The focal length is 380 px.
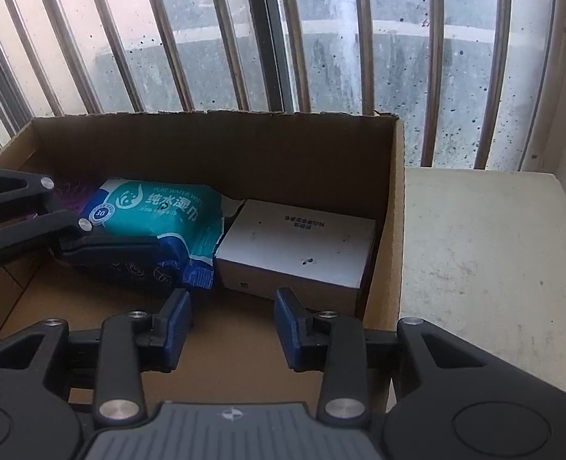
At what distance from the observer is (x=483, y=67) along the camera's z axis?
24.62 inches

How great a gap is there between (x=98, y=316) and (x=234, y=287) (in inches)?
3.93

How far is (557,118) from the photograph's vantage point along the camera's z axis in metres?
0.683

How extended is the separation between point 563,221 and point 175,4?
27.71 inches

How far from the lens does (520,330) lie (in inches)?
8.91

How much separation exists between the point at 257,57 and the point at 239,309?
60.0cm

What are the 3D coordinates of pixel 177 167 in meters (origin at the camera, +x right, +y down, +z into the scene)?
(-0.073, -0.043, 0.257)

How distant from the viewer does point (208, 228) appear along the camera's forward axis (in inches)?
9.75

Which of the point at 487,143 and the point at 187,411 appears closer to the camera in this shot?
the point at 187,411

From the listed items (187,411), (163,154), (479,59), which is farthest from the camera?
(479,59)

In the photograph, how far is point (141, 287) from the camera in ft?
0.823

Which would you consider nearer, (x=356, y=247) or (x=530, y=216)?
(x=356, y=247)

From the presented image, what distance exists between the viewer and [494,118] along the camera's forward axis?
0.647 meters

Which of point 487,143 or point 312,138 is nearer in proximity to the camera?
point 312,138

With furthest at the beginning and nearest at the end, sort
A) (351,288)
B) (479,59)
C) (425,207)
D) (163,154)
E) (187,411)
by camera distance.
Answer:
(479,59) > (425,207) > (163,154) > (351,288) > (187,411)

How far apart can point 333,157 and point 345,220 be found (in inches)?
1.70

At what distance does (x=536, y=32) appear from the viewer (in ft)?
1.878

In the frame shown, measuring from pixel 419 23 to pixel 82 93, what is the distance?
2.424 feet

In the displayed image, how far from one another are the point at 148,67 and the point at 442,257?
2.289 feet

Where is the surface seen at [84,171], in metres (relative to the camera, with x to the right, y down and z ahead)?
(-0.160, -0.046, 0.281)

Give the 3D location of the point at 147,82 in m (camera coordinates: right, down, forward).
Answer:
(-0.287, -0.318, 0.750)

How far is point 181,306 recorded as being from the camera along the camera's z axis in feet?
0.368

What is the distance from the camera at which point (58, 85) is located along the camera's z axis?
0.768 meters
